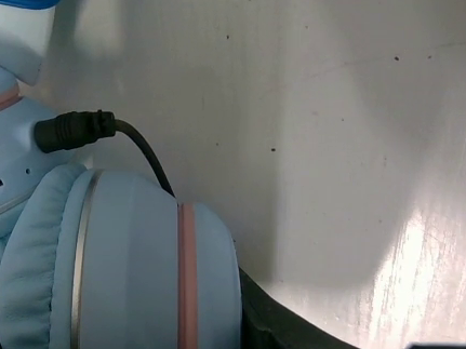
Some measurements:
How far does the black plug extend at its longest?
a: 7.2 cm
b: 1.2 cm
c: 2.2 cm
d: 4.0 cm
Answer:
c
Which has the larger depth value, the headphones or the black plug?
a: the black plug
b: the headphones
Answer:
a
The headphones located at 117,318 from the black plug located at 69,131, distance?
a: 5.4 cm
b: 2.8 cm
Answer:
a
